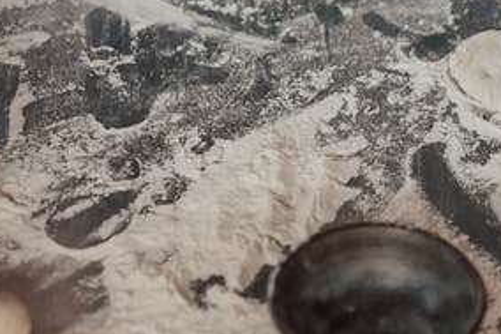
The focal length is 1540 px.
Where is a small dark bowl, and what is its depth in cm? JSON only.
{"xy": [378, 299], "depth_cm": 56.2}
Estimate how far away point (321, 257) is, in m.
0.565
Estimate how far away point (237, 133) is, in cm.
64.9
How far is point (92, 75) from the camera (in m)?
0.676
